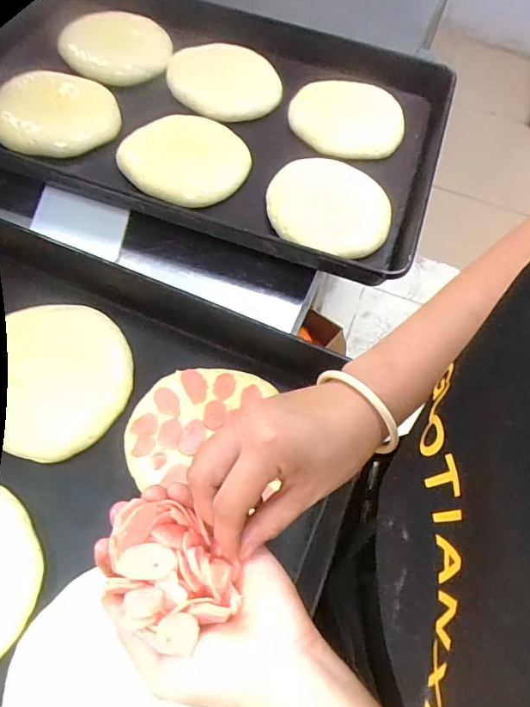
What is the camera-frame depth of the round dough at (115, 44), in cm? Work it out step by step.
Opposite edges: (57, 48), (173, 48)
Actual span parallel to the image plane ≈ 15.3 cm
Span in the image = 173 - 57 = 116 px
Focal length ≈ 480 px
Distance = focal length × actual span / span in the image = 480 × 15.3 / 116 = 63.3 cm
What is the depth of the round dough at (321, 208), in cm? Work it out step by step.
Opposite edges: (265, 208), (391, 208)
Actual span parallel to the image plane ≈ 14.4 cm
Span in the image = 391 - 265 = 126 px
Distance = focal length × actual span / span in the image = 480 × 14.4 / 126 = 54.9 cm
